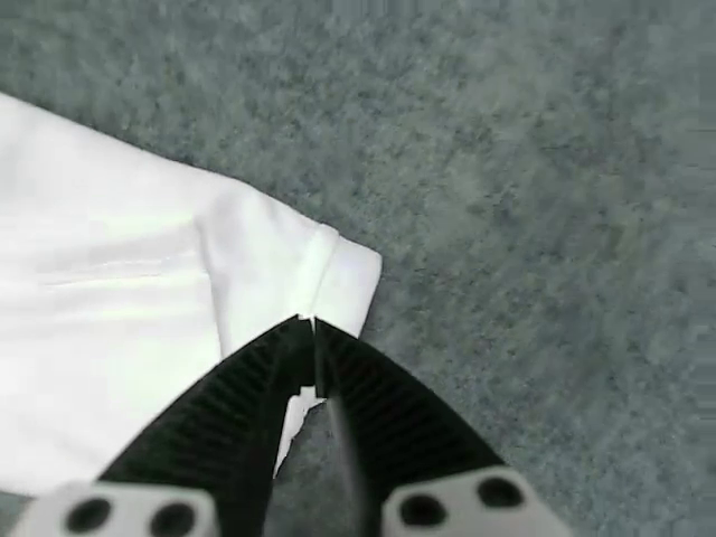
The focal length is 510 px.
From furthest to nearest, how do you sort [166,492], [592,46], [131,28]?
[592,46] > [131,28] > [166,492]

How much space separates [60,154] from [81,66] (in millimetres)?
29

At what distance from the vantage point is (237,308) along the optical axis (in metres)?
0.190

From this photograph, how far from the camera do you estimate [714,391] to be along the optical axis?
25.6 centimetres

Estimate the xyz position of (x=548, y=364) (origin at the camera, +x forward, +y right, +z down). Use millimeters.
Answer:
(228, 88, 45)

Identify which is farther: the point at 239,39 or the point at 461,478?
the point at 239,39

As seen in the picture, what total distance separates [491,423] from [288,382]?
139 millimetres

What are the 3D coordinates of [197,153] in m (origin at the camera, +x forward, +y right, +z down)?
(0.178, -0.054, -0.038)

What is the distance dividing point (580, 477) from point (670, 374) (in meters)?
0.067

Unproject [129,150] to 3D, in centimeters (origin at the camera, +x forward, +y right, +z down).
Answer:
(17.2, -7.5, -3.8)

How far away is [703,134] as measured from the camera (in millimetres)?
224

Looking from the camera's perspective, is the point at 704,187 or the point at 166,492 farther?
the point at 704,187

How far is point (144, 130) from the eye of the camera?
17.3 cm

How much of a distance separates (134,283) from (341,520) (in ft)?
0.422

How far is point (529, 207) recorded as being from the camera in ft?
0.680

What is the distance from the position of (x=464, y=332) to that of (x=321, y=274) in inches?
2.61

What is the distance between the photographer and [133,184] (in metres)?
0.174

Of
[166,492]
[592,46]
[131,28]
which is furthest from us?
[592,46]

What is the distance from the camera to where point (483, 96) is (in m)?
0.195

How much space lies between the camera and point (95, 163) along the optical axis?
0.171 m

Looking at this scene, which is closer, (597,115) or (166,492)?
(166,492)

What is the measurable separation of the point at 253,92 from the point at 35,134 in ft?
0.236

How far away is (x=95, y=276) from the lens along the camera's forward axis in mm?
177
